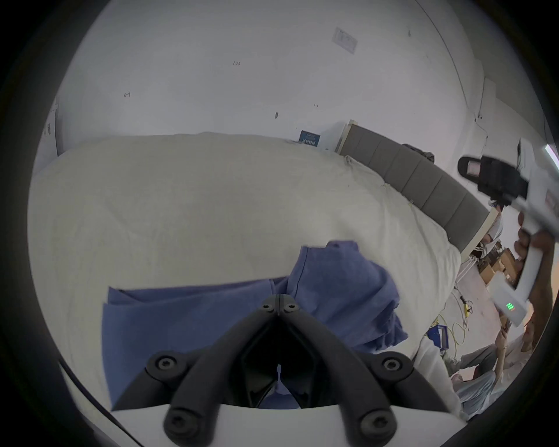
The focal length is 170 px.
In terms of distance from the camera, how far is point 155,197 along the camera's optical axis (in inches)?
11.17

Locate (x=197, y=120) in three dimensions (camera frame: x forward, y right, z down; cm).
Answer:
(78.4, -49.1, -62.0)

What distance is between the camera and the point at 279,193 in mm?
431

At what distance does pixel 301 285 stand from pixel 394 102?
76.91 inches

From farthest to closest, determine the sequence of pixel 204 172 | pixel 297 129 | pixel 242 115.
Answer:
pixel 297 129 → pixel 242 115 → pixel 204 172

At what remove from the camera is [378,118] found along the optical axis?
3.906 feet

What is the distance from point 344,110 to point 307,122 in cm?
36.7

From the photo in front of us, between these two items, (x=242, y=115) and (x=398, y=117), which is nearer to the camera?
(x=242, y=115)

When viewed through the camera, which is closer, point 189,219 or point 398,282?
point 189,219

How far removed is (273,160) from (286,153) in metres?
0.175

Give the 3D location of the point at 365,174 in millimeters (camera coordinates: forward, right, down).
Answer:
(894, 524, -305)

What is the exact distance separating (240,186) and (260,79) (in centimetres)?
85.0

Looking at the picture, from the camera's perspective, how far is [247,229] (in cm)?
29.9

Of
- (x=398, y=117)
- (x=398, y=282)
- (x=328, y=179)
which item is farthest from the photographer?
(x=398, y=117)

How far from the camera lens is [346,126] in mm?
1123

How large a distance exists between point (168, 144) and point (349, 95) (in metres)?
1.306

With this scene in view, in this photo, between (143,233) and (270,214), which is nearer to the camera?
(143,233)

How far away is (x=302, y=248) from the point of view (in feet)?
0.772

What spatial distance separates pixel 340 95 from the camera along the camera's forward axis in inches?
37.69

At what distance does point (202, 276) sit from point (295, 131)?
116.6 cm

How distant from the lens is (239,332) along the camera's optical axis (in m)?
0.065

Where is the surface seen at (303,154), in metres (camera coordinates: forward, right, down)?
(0.827, 0.124, -0.372)

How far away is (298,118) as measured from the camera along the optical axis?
3.310 ft
